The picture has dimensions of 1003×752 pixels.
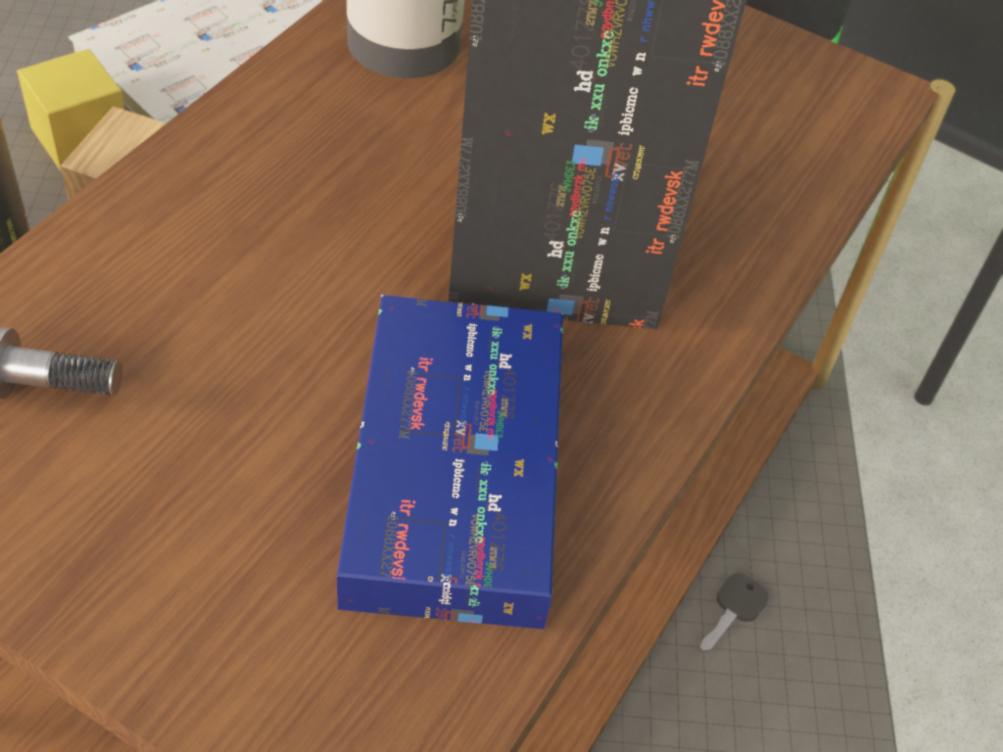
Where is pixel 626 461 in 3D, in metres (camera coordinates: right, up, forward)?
(0.041, -0.028, 0.433)

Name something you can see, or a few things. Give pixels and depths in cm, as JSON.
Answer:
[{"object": "key", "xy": [737, 605], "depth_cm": 63.5}, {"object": "bolt", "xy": [54, 369], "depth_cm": 41.9}]

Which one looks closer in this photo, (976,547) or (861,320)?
(976,547)

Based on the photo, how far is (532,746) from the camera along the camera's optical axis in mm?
571

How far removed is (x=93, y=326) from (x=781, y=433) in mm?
375

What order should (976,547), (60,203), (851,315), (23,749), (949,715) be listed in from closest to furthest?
(23,749), (851,315), (60,203), (949,715), (976,547)

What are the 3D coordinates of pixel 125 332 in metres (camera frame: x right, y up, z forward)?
(-0.127, 0.015, 0.449)

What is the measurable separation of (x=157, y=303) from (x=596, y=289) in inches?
5.97

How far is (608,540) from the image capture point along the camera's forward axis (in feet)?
1.357

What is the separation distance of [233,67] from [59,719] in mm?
438

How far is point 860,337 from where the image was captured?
2.020 meters

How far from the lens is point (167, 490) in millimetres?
411

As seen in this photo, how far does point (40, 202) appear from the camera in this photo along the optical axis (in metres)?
0.768

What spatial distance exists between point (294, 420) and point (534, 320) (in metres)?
0.086

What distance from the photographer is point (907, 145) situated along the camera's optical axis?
556mm

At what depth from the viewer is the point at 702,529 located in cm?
64.9

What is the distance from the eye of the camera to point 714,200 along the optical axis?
516 millimetres

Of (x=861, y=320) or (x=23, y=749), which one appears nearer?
(x=23, y=749)
